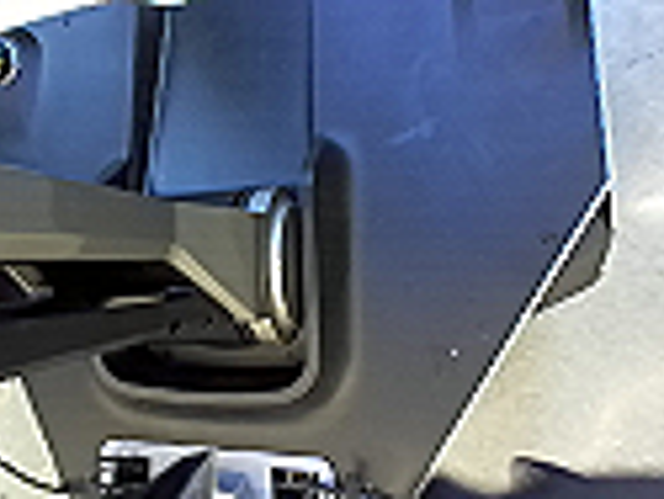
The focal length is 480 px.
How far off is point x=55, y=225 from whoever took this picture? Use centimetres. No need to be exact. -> approximately 18 cm
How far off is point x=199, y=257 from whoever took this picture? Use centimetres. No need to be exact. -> approximately 27 cm
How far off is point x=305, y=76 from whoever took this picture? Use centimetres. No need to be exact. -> approximately 47 cm
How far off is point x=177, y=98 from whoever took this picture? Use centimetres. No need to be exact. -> approximately 51 cm
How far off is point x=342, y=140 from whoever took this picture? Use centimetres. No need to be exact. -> approximately 41 cm
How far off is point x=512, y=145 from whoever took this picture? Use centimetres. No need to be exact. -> approximately 39 cm
